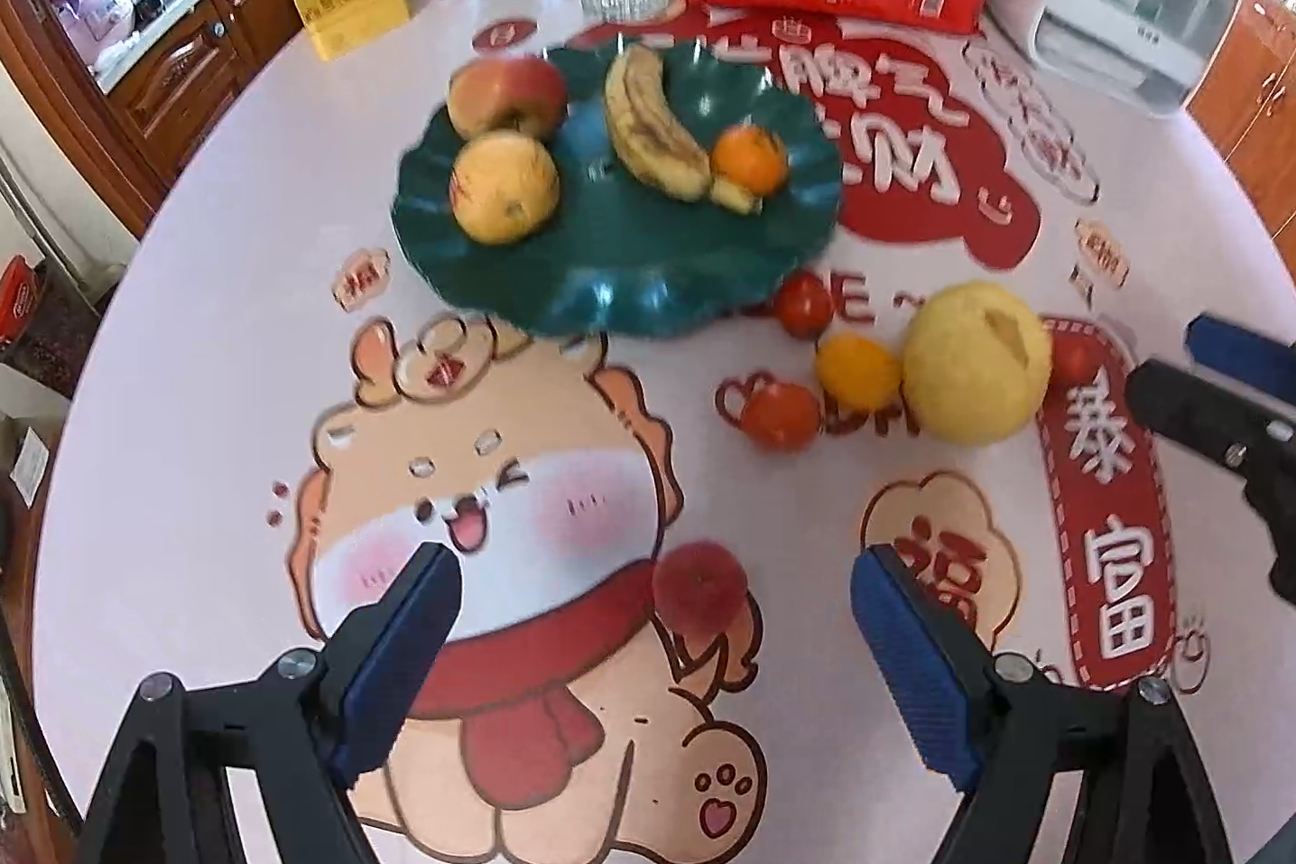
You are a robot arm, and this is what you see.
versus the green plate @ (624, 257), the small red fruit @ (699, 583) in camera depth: closer
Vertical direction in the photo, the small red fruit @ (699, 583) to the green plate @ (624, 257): up.
